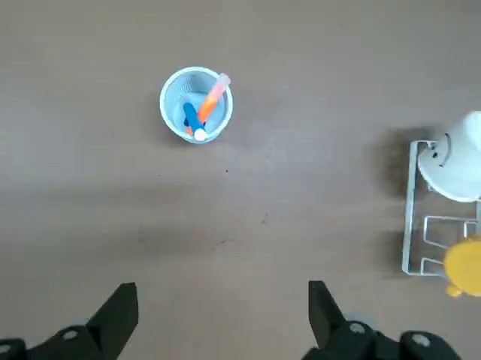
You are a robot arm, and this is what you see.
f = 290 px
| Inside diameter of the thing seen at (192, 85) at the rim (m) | 0.08 |
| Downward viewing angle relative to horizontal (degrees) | 85 |
